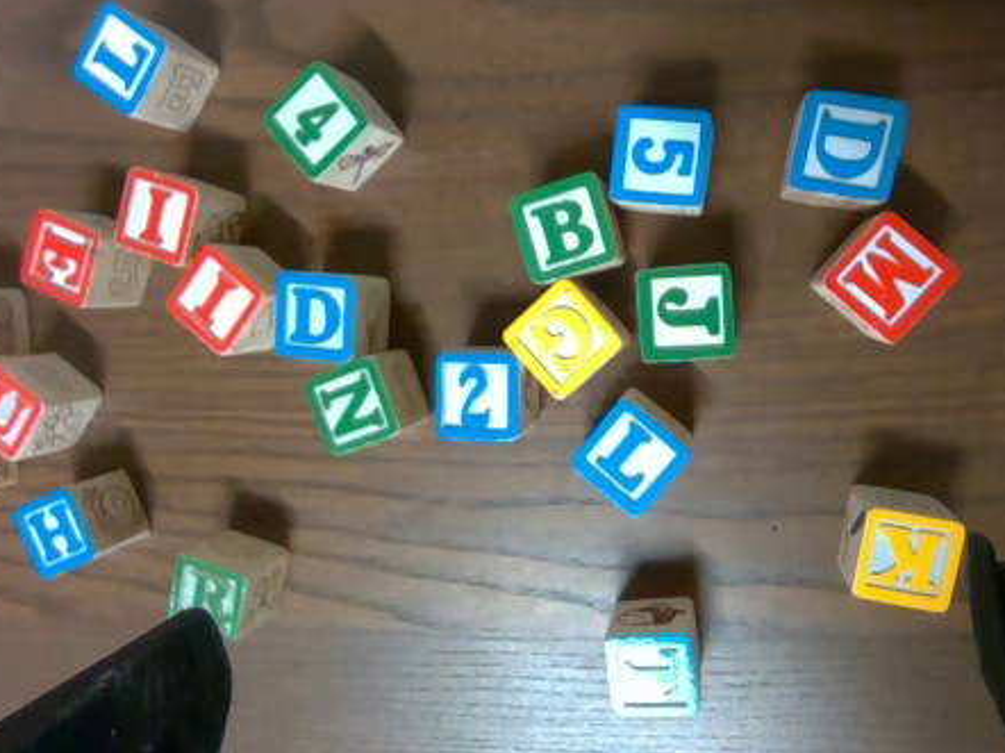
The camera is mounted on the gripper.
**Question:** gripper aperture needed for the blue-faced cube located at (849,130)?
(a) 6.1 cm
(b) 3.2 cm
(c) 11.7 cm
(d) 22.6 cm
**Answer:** b

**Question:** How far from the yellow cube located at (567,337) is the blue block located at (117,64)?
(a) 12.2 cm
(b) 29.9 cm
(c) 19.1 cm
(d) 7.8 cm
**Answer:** c

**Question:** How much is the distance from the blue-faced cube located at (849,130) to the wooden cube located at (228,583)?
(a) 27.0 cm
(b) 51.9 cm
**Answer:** a

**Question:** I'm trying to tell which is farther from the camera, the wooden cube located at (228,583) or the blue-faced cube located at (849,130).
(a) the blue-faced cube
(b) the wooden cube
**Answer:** b

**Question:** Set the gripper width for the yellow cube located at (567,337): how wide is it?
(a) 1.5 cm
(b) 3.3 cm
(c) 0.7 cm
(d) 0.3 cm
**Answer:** b

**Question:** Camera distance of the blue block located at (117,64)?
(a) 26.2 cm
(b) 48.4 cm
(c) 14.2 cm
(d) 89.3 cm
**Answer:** a

